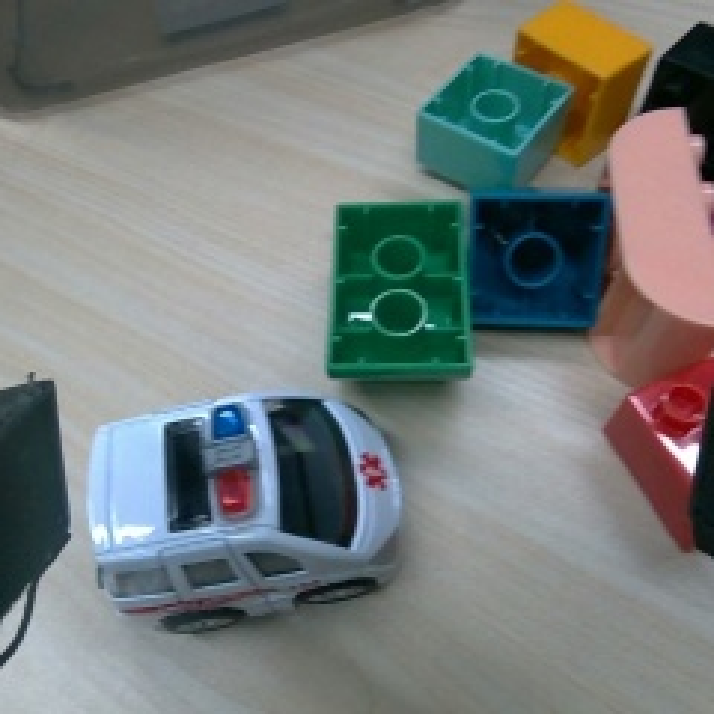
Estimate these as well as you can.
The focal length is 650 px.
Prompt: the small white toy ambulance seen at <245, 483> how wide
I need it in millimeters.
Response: 61

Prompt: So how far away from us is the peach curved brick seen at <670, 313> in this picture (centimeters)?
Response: 13.1

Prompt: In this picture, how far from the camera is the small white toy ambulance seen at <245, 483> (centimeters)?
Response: 12.1

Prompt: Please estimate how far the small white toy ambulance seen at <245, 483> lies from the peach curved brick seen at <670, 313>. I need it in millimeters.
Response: 92

